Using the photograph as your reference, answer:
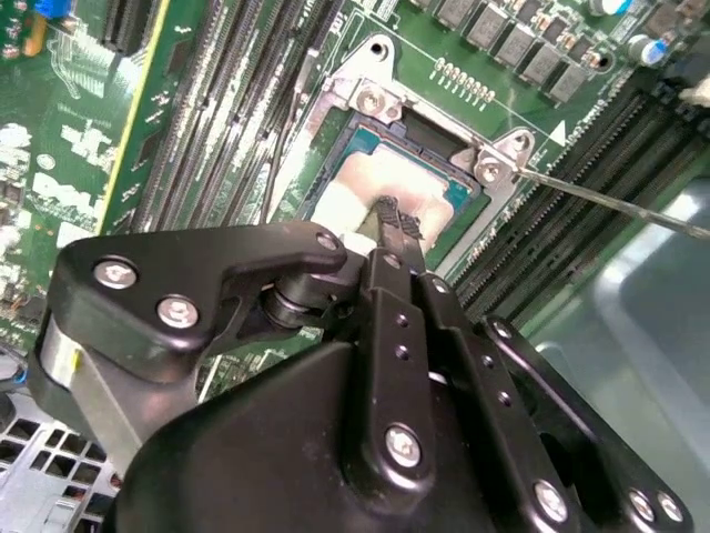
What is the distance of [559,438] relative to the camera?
0.098 m

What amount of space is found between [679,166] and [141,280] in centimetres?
16.8

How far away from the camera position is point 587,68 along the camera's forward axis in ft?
0.441

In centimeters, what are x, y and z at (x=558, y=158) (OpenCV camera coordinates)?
(7.1, -3.6, 15.0)

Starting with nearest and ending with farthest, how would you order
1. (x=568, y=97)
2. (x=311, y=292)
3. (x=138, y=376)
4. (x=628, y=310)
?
(x=138, y=376)
(x=311, y=292)
(x=568, y=97)
(x=628, y=310)

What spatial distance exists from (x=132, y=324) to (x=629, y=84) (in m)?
0.153

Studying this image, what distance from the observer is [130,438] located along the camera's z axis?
61 mm

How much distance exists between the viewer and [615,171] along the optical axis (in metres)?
0.151

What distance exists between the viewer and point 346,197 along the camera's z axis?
0.494 ft

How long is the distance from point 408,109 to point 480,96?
0.076 feet

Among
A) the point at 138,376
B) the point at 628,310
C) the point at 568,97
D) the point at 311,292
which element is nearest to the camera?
the point at 138,376

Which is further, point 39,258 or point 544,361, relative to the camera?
point 39,258

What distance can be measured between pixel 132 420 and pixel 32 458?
0.751 feet

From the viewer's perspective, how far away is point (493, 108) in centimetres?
14.1

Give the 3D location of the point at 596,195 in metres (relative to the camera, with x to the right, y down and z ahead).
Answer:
(0.064, -0.018, 0.115)

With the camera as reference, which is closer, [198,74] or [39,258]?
[198,74]

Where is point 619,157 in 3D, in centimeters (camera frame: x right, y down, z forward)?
(9.0, -3.6, 14.8)

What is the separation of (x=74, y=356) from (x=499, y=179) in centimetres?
13.1

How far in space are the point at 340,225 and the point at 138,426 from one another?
0.345ft

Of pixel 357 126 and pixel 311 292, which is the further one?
pixel 357 126

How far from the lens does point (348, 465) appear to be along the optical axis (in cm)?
6.2

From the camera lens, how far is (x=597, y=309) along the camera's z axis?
17.2 cm

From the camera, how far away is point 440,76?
136 mm
